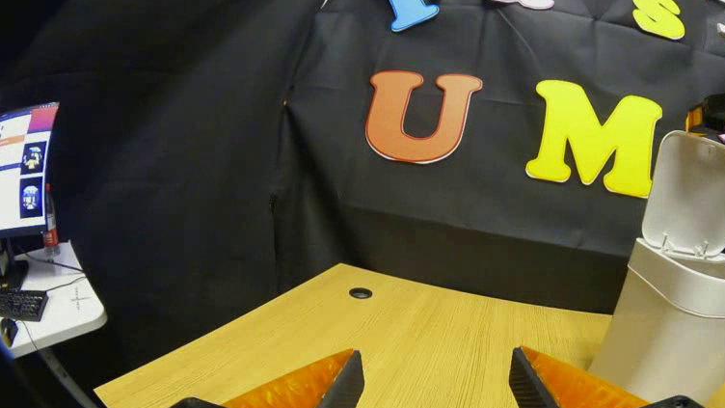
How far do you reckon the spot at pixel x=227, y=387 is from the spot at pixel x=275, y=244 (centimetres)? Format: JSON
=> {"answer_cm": 60}
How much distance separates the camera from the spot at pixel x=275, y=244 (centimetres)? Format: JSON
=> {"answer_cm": 90}
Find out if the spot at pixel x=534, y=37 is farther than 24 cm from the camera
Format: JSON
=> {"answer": true}
